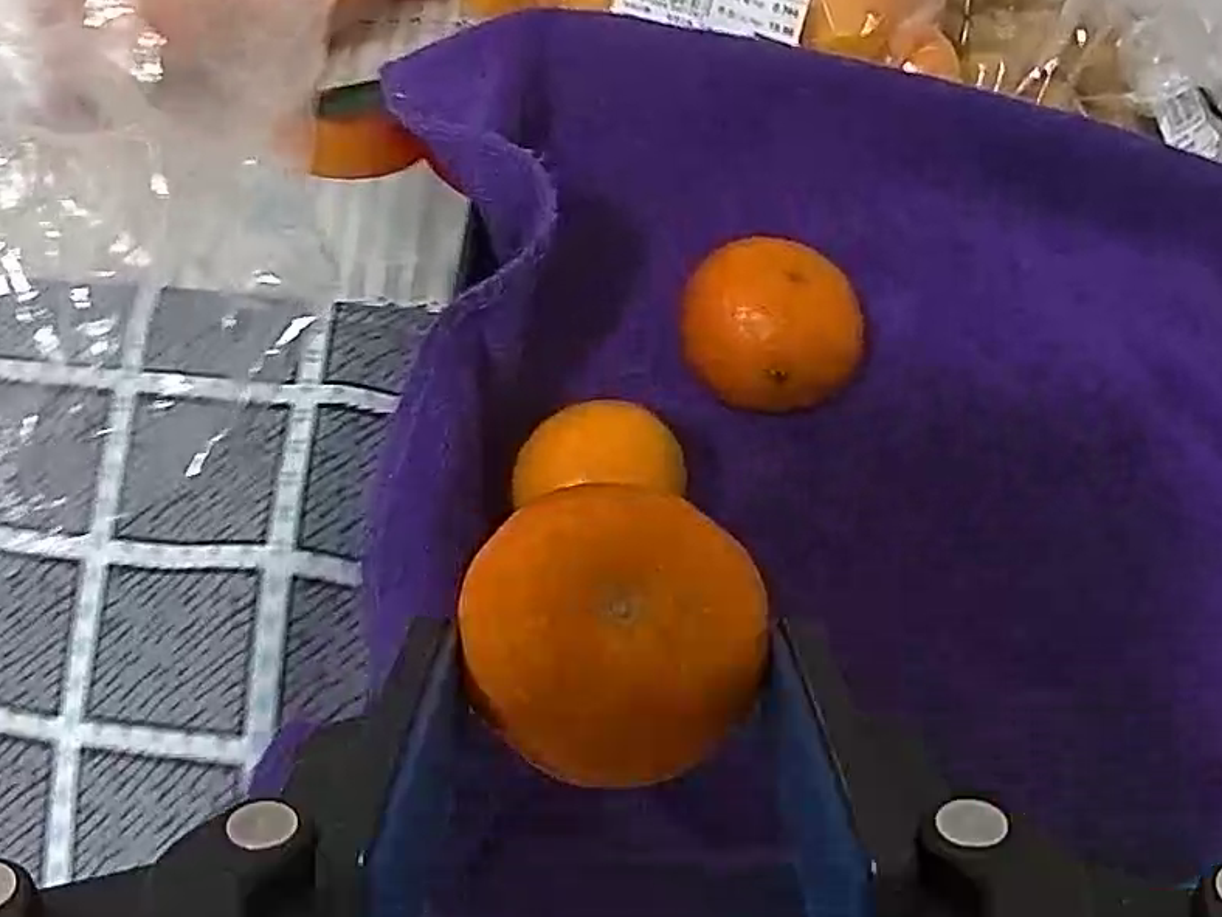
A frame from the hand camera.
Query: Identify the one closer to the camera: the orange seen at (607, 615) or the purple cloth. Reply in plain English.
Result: It's the orange.
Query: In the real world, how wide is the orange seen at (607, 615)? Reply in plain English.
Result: 3.7 centimetres
